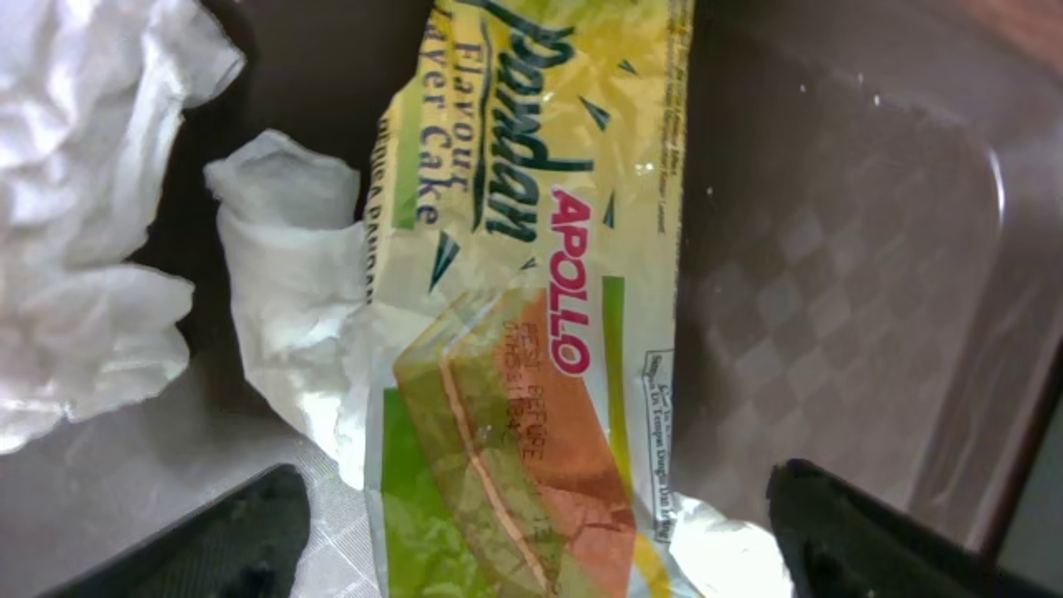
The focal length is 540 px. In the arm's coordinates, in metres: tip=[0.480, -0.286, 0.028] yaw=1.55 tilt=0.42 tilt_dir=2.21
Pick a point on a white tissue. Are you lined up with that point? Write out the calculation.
White tissue: pixel (112, 63)
Spot straight below the gripper: (530, 490)
Gap right in the image ≈ -0.055 m
Gap up in the image ≈ 0.067 m
Image right, in the arm's axes = (cos(yaw), sin(yaw)) = (cos(1.55), sin(1.55)) = (0.021, 1.000)
Image up, in the arm's axes = (-sin(yaw), cos(yaw)) = (-1.000, 0.021)
Move = gap right × image right + gap up × image up = -0.055 × (0.021, 1.000) + 0.067 × (-1.000, 0.021) = (-0.068, -0.054) m
Goal = tip + move = (0.480, -0.286) + (-0.068, -0.054) = (0.412, -0.340) m
Length of the move = √((-0.068)² + (-0.054)²) = 0.087 m
Lined up (within 0.02 m)? 0.087 ≥ 0.02, so no
